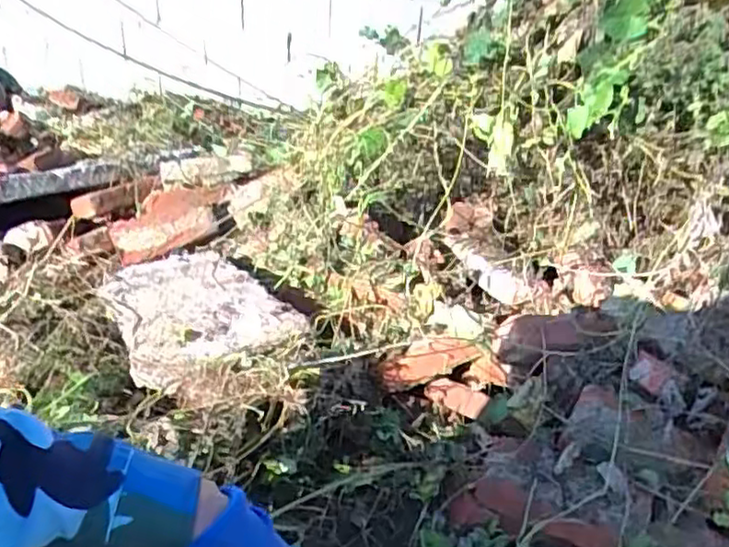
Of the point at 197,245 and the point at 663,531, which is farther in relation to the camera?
the point at 197,245

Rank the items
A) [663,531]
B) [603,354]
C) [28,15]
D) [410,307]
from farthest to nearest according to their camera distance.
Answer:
[28,15]
[410,307]
[603,354]
[663,531]

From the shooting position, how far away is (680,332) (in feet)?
3.468

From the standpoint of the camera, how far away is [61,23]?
94.52 inches

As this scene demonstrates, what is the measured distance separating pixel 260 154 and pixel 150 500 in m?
1.246

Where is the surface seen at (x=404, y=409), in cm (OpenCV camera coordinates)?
(7.2, 24.3, 120.5)

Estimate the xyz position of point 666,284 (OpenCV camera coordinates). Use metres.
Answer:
(0.530, 0.019, 1.178)

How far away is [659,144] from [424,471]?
0.596 meters

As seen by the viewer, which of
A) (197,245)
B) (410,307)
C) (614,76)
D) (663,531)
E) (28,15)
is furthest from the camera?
(28,15)

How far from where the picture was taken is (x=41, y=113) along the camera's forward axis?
7.939 ft

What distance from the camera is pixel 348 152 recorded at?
121.5 cm

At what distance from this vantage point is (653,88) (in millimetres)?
862

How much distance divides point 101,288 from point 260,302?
305 millimetres

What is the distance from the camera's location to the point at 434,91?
43.47 inches

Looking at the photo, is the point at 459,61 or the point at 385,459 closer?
the point at 459,61

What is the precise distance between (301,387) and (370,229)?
1.942 ft

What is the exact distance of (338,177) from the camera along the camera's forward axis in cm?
129.0

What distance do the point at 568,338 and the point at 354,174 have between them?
484 millimetres

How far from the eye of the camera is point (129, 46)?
2448 millimetres

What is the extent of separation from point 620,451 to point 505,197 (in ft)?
2.367

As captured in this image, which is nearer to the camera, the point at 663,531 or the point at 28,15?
the point at 663,531

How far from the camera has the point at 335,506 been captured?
3.174 ft

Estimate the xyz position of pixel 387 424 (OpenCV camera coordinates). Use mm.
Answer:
(38, 255, 1139)
